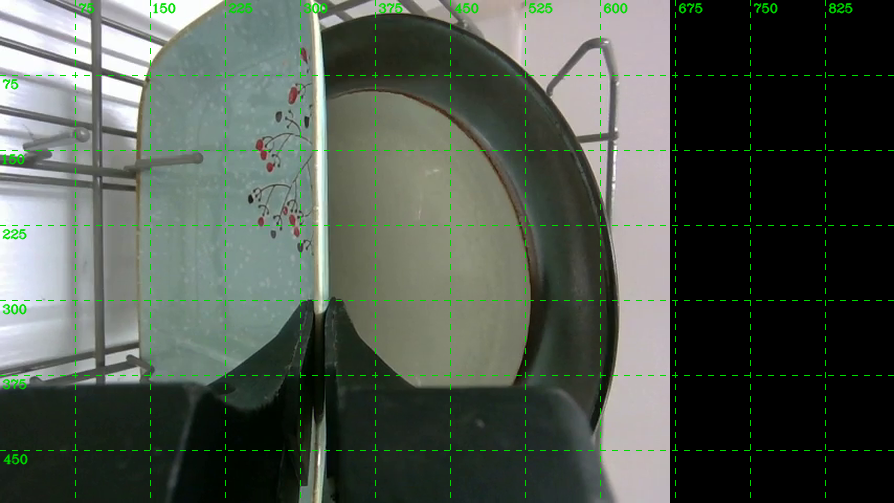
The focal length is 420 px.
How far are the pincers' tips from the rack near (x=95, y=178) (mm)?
The rack near (x=95, y=178) is located 171 millimeters from the end effector's fingertips.
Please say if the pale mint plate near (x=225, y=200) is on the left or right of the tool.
To line up with the pale mint plate near (x=225, y=200), the gripper must shift left.
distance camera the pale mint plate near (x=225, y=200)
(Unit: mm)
Judging by eye, the pale mint plate near (x=225, y=200) is 193 millimeters from the camera.
